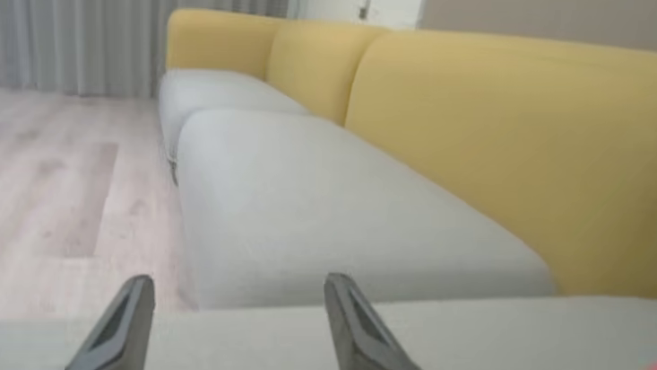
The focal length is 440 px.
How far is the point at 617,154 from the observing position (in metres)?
0.804

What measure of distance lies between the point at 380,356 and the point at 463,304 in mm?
492

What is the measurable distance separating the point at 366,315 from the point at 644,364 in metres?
0.520

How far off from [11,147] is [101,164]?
1.591 feet

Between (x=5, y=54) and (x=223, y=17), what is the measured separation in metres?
1.739

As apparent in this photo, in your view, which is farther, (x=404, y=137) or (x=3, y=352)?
(x=404, y=137)

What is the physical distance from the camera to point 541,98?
0.955 meters

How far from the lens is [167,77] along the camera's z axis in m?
2.369

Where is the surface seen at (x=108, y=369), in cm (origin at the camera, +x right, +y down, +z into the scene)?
(-3.9, 3.3, 7.0)

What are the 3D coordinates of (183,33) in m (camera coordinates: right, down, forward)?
(-0.861, -0.902, 2.647)

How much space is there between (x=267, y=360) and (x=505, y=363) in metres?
0.225

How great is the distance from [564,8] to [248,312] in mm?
1263

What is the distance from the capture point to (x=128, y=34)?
326.0 cm

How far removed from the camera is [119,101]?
3.182 metres

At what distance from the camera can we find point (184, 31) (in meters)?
2.647

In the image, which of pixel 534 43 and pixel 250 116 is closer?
pixel 534 43

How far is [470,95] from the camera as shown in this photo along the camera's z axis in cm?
113.9

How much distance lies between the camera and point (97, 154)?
6.385 feet

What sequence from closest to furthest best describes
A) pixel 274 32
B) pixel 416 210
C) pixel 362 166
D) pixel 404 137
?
pixel 416 210
pixel 362 166
pixel 404 137
pixel 274 32

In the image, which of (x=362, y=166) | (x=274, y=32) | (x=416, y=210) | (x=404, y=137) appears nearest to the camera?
(x=416, y=210)

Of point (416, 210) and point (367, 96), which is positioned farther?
point (367, 96)

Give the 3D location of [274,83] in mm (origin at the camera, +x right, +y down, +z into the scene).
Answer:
(-312, -575, 2604)

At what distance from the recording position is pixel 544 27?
1.383 meters
